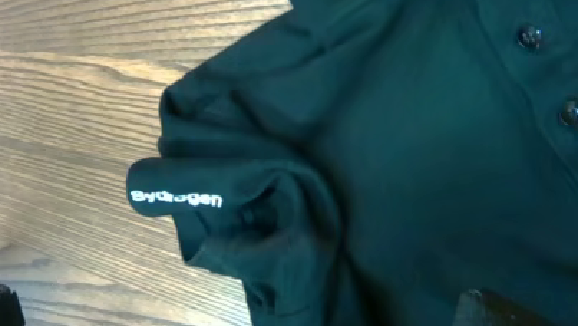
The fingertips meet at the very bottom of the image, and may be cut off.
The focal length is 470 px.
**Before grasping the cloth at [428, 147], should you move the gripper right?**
yes

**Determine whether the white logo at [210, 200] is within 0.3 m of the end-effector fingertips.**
yes

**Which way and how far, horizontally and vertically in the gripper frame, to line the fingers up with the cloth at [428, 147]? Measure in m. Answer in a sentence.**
To center the cloth at [428, 147] on the tool axis, the gripper moves 0.096 m right and 0.030 m down.

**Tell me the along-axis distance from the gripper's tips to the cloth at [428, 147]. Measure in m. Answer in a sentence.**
Along the tool axis, the cloth at [428, 147] sits beyond the tool tip by 0.141 m.

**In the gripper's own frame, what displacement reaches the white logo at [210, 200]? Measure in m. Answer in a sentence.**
The fingertips will meet the white logo at [210, 200] after a gripper-frame move of 0.015 m left, 0.060 m down and 0.140 m forward.

